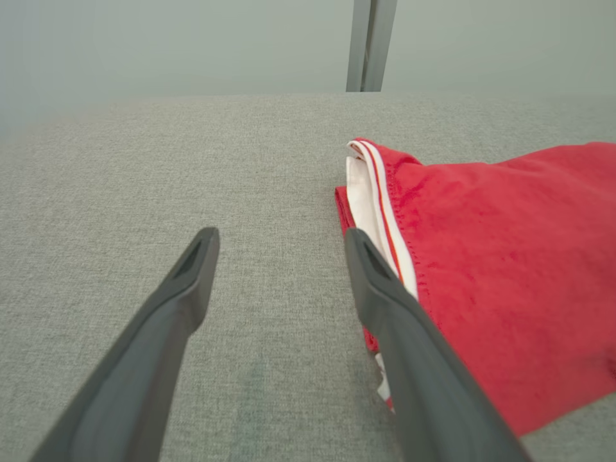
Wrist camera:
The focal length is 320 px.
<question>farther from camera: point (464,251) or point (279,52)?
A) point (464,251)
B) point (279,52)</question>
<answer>B) point (279,52)</answer>
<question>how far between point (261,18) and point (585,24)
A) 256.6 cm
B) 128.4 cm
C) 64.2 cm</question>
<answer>C) 64.2 cm</answer>
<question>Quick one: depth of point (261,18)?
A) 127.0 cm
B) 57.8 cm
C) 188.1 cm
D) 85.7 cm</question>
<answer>B) 57.8 cm</answer>
